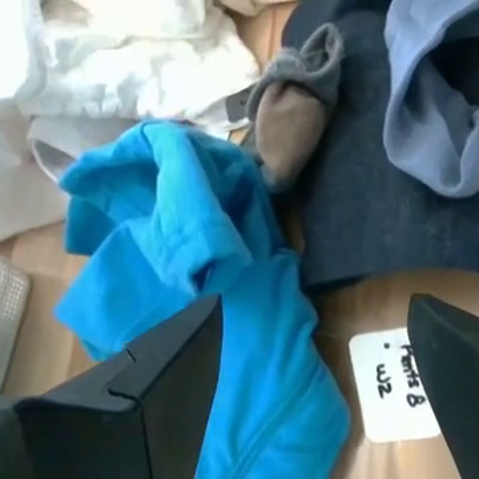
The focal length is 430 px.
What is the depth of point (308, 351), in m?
0.203
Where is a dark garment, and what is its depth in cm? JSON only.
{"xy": [383, 226], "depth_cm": 17.7}
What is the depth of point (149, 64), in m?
0.300
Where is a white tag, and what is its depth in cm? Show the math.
Pixel: (398, 418)
Opposite edges: (383, 331), (404, 440)
Size in pixels = √((404 − 383)² + (440 − 331)²) = 111 px
Actual size ≈ 5.2 cm
Distance = focal length × actual size / size in pixels = 430 × 5.2 / 111 = 20.1 cm
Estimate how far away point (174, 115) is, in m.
0.308
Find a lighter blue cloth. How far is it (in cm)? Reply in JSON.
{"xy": [173, 228], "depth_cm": 17.0}
